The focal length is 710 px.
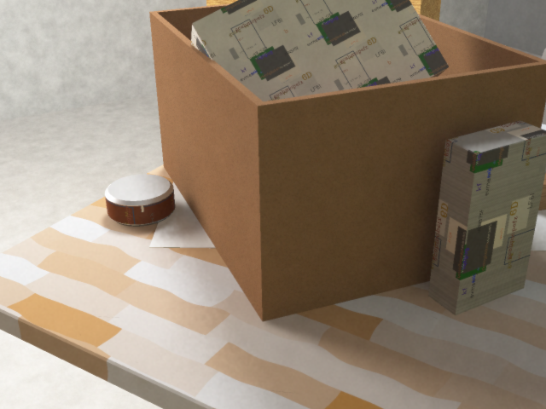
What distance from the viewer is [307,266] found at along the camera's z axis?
2.218ft

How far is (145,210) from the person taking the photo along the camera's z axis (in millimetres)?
844

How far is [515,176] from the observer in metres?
0.651

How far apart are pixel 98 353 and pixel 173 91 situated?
0.357 m

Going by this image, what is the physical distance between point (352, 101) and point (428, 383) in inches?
9.87

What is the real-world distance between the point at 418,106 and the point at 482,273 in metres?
0.174

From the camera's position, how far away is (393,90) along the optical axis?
62.8 cm

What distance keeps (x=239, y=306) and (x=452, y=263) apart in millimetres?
212

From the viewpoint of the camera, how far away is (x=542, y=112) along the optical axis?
2.307ft

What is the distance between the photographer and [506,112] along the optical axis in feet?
2.250

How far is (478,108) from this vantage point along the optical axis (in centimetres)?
67.1

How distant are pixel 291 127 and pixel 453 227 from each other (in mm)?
184

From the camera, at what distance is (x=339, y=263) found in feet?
2.262

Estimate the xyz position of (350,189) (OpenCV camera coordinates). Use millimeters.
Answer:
(71, -14, 656)

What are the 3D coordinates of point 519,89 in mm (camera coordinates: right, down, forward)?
(234, -109, 680)

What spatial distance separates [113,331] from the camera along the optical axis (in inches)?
26.48

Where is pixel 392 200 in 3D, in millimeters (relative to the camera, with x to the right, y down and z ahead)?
(114, -4, 680)
